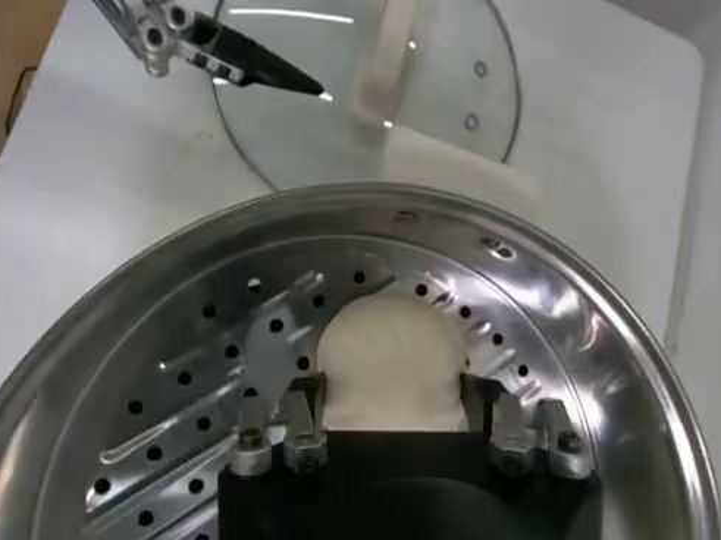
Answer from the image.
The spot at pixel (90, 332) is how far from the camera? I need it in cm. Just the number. 21.3
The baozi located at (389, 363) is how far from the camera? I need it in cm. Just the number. 21.4
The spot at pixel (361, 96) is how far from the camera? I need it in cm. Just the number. 42.4
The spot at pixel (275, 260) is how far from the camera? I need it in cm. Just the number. 24.3
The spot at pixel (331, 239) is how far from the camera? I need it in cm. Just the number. 24.7
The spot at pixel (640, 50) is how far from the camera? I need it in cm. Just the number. 49.7
